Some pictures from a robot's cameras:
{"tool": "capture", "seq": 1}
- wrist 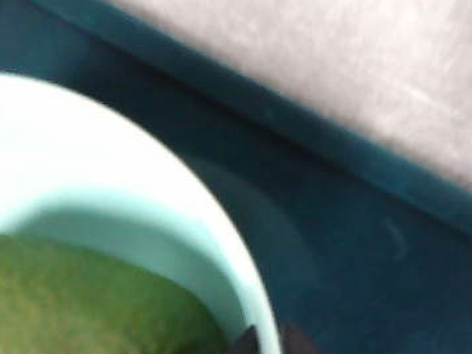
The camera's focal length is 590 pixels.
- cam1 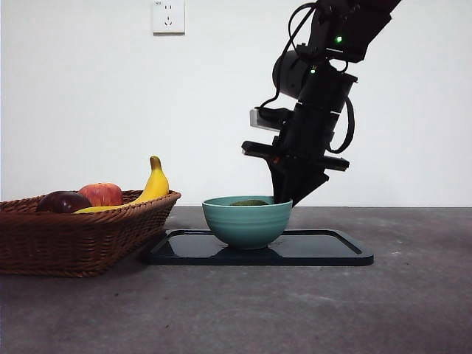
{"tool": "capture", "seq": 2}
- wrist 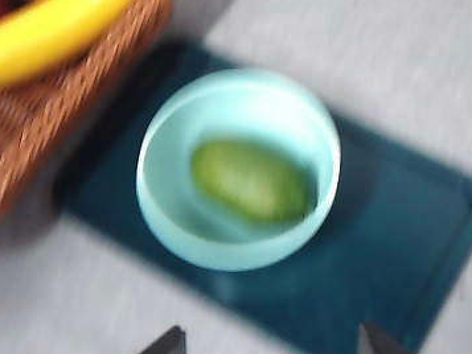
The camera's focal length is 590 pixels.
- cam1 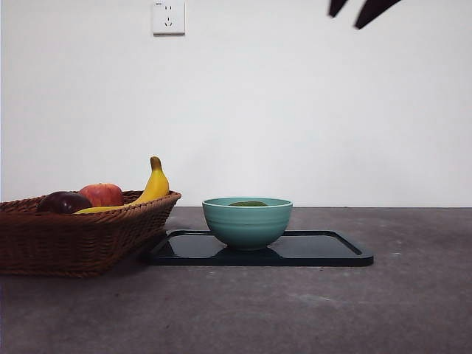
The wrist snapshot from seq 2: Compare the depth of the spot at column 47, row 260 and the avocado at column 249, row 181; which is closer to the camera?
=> The avocado at column 249, row 181
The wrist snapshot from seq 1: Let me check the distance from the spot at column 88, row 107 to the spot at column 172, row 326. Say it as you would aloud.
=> Five centimetres
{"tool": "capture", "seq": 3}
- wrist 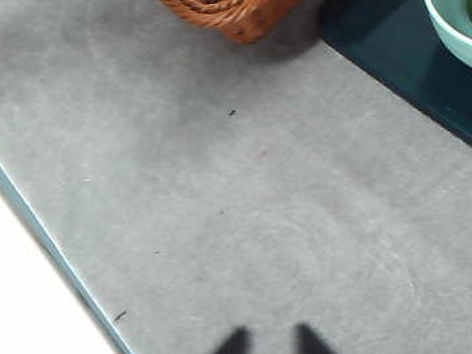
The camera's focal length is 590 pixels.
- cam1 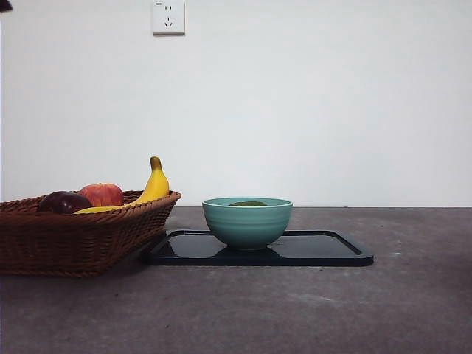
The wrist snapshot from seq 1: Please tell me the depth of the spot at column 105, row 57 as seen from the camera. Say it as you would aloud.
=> Seventeen centimetres
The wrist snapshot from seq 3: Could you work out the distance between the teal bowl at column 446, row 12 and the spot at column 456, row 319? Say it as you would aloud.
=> Nineteen centimetres
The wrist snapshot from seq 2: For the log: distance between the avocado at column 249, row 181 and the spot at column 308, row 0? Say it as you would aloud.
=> Eighteen centimetres
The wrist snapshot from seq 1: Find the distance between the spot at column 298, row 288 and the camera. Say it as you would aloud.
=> Fifteen centimetres
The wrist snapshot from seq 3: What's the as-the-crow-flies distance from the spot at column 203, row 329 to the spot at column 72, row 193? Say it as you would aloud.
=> Fifteen centimetres
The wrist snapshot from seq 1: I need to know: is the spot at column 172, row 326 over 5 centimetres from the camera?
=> Yes
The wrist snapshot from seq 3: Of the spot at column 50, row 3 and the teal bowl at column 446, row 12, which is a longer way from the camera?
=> The spot at column 50, row 3
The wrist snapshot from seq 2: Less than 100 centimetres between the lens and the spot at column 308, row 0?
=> Yes
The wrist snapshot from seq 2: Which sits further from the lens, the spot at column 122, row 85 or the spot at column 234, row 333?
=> The spot at column 122, row 85
